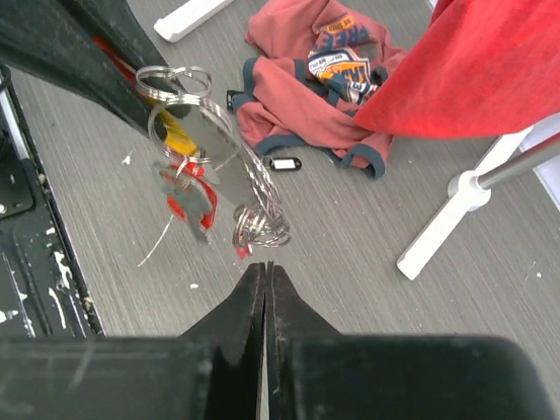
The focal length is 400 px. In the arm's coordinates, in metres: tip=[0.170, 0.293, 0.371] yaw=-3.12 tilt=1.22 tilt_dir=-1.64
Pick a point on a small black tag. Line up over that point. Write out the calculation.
Small black tag: at (284, 164)
Going straight down, the gripper lands at: (205, 334)
Offset right in the picture ≈ 0.097 m
Offset up in the picture ≈ 0.232 m
Picture right, in the arm's axes = (cos(yaw), sin(yaw)) = (cos(-3.12), sin(-3.12)) = (-1.000, -0.022)
Picture up, in the arm's axes = (-sin(yaw), cos(yaw)) = (0.022, -1.000)
Move = offset right × picture right + offset up × picture up = 0.097 × (-1.000, -0.022) + 0.232 × (0.022, -1.000) = (-0.092, -0.234) m
Goal = tip + move = (0.170, 0.293) + (-0.092, -0.234) = (0.078, 0.059) m
Length of the move = √((-0.092)² + (-0.234)²) = 0.251 m
Lined up to begin with (within 0.02 m)? 0.251 ≥ 0.02, so no
